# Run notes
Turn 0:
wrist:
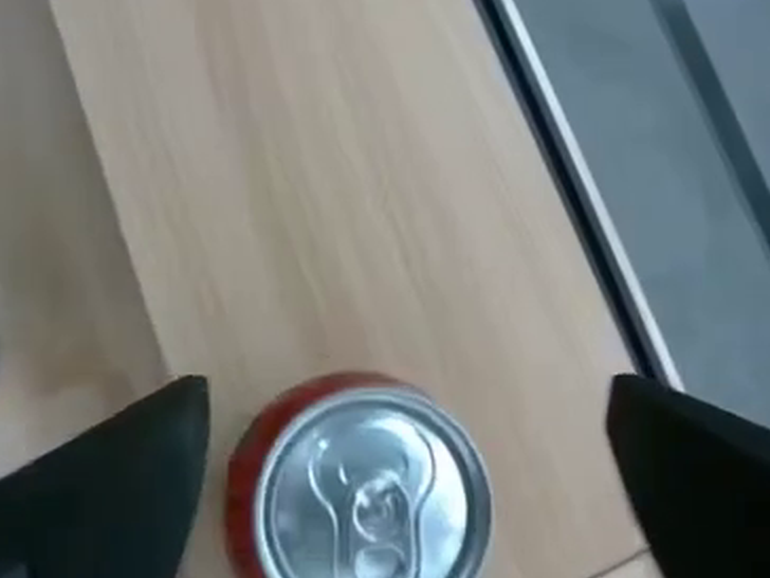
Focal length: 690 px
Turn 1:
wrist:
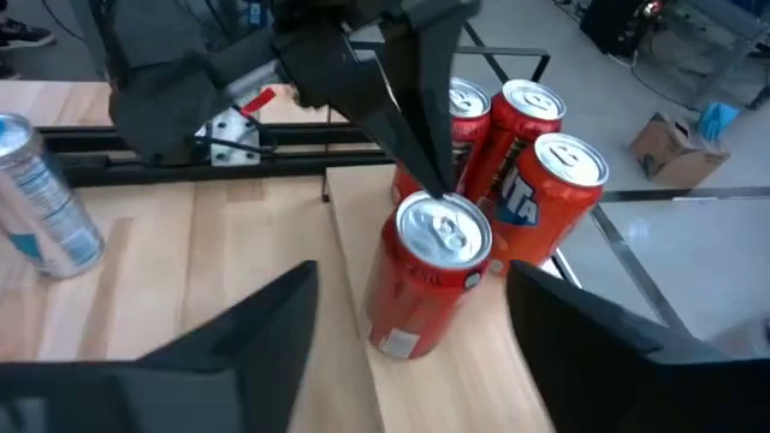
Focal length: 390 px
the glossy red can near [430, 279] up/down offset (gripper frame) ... 4.9 cm down
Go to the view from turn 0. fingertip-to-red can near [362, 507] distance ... 4.8 cm
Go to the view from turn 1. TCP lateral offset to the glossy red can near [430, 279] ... 1.4 cm right
